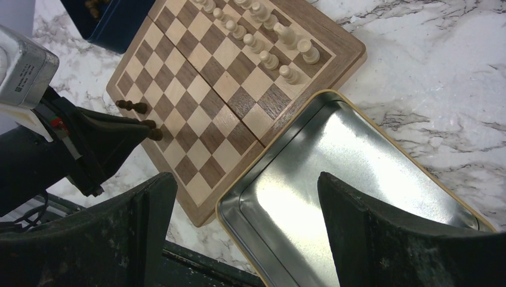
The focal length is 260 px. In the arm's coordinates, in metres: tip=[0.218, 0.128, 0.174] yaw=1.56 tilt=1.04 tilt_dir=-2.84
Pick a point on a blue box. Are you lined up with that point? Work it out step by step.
Blue box: at (110, 33)
Where the gripper would land if lowered vertically: (316, 172)
Gap right in the picture ≈ -0.308 m
Gap up in the picture ≈ 0.221 m
Picture right, in the arm's axes = (cos(yaw), sin(yaw)) = (cos(1.56), sin(1.56)) = (0.011, 1.000)
Picture up, in the arm's axes = (-sin(yaw), cos(yaw)) = (-1.000, 0.011)
Move = gap right × picture right + gap up × picture up = -0.308 × (0.011, 1.000) + 0.221 × (-1.000, 0.011) = (-0.224, -0.306) m
Target = tip + move = (0.218, 0.128) + (-0.224, -0.306) = (-0.006, -0.178) m
Distance to move = √((-0.224)² + (-0.306)²) = 0.379 m
Lined up (within 0.02 m)? 0.379 ≥ 0.02, so no
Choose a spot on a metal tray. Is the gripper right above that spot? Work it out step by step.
Metal tray: at (332, 142)
Where the gripper would land if lowered vertically: (316, 172)
Gap right in the picture ≈ 0.019 m
Gap up in the picture ≈ 0.033 m
Picture right, in the arm's axes = (cos(yaw), sin(yaw)) = (cos(1.56), sin(1.56)) = (0.011, 1.000)
Picture up, in the arm's axes = (-sin(yaw), cos(yaw)) = (-1.000, 0.011)
Move = gap right × picture right + gap up × picture up = 0.019 × (0.011, 1.000) + 0.033 × (-1.000, 0.011) = (-0.033, 0.019) m
Target = tip + move = (0.218, 0.128) + (-0.033, 0.019) = (0.185, 0.147) m
Distance to move = √((-0.033)² + 0.019²) = 0.038 m
Lined up (within 0.02 m)? 0.038 ≥ 0.02, so no
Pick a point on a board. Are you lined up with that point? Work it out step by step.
Board: at (224, 103)
Where the gripper would land if lowered vertically: (316, 172)
Gap right in the picture ≈ -0.105 m
Gap up in the picture ≈ 0.086 m
Picture right, in the arm's axes = (cos(yaw), sin(yaw)) = (cos(1.56), sin(1.56)) = (0.011, 1.000)
Picture up, in the arm's axes = (-sin(yaw), cos(yaw)) = (-1.000, 0.011)
Move = gap right × picture right + gap up × picture up = -0.105 × (0.011, 1.000) + 0.086 × (-1.000, 0.011) = (-0.087, -0.104) m
Target = tip + move = (0.218, 0.128) + (-0.087, -0.104) = (0.131, 0.024) m
Distance to move = √((-0.087)² + (-0.104)²) = 0.136 m
Lined up (within 0.02 m)? 0.136 ≥ 0.02, so no
